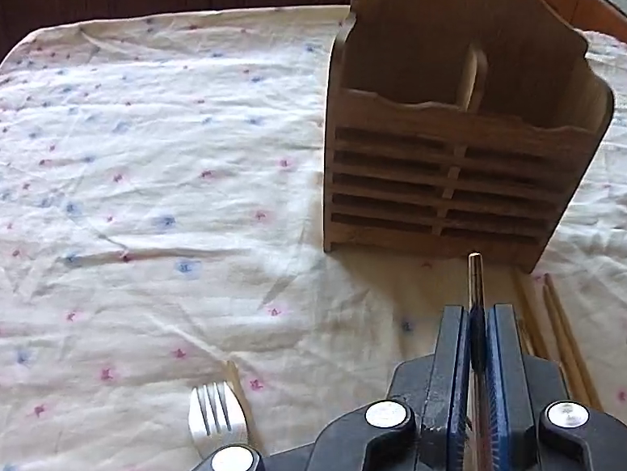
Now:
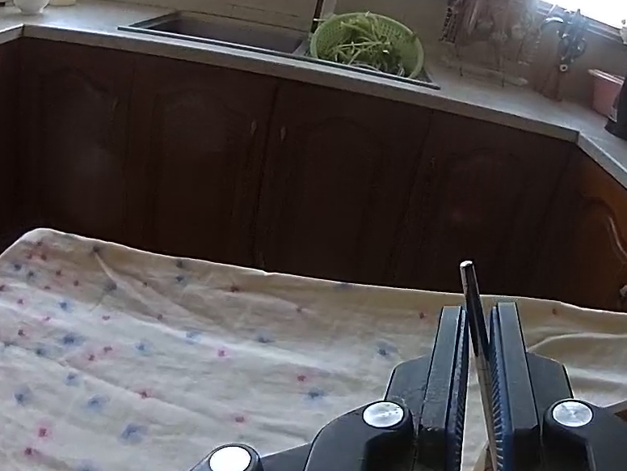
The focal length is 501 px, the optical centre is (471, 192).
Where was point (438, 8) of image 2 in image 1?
out of view
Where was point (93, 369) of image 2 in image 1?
[88, 100]
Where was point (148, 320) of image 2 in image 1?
[127, 62]
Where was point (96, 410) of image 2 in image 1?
[93, 122]
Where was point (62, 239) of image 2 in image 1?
[53, 32]
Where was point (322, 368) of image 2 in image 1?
[263, 63]
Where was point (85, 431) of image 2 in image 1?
[85, 136]
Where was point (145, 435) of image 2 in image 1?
[131, 125]
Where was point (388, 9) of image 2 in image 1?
out of view
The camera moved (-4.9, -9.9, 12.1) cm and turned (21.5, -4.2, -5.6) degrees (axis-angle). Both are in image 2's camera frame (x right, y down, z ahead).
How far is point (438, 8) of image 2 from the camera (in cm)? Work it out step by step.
Same point in image 1: out of view, so can't triangulate
Depth by eye ≈ 151.9 cm
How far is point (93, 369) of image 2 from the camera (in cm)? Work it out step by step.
Same point in image 1: (88, 100)
Lens distortion: too large to triangulate
Depth by eye ≈ 25.4 cm
